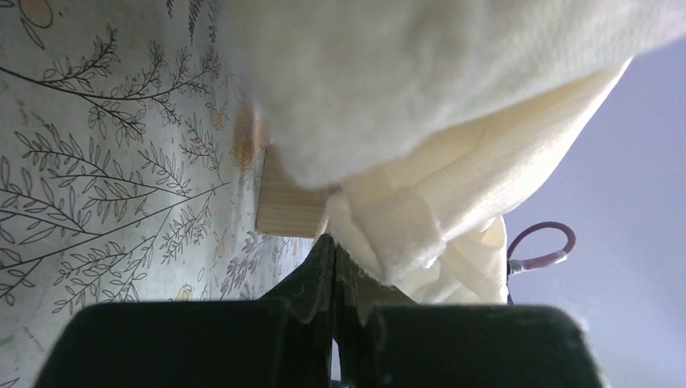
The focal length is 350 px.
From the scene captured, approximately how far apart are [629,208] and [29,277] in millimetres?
836

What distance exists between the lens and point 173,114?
0.489 feet

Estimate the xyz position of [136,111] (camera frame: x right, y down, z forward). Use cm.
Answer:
(-7.6, -3.1, 12.5)

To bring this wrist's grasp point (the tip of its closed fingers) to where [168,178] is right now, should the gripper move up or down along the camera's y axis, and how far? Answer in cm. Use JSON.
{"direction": "up", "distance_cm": 2.7}

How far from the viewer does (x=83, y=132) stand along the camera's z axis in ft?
0.337

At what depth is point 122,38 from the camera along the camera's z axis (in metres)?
0.116

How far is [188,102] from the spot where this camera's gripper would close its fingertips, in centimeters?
9.5

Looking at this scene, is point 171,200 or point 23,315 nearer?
point 23,315

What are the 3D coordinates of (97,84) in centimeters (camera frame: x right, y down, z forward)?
(-7.7, -3.5, 10.7)

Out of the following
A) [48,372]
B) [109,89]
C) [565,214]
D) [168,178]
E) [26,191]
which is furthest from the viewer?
[565,214]

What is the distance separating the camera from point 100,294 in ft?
0.371

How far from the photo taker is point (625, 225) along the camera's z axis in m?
0.658

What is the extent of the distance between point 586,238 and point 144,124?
0.779 m

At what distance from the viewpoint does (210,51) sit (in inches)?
7.05

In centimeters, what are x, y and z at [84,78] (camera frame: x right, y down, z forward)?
(-7.7, -3.5, 10.2)

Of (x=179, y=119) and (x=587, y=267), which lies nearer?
(x=179, y=119)

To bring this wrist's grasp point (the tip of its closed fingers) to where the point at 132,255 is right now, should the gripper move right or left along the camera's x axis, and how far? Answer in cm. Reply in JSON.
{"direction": "left", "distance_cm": 7.6}

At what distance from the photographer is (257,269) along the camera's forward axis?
0.914ft

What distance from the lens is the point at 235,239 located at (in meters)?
0.228

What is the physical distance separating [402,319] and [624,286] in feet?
2.855

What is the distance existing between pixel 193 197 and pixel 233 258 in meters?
0.070

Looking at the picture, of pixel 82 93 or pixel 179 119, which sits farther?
pixel 179 119

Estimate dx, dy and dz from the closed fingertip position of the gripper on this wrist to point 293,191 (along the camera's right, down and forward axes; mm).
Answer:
(-38, -24, 124)

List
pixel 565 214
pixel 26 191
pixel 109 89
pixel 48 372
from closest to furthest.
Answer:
1. pixel 48 372
2. pixel 26 191
3. pixel 109 89
4. pixel 565 214

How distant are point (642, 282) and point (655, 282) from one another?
2.3 cm

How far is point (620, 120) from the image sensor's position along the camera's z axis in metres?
0.610

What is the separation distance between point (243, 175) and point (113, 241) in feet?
0.404
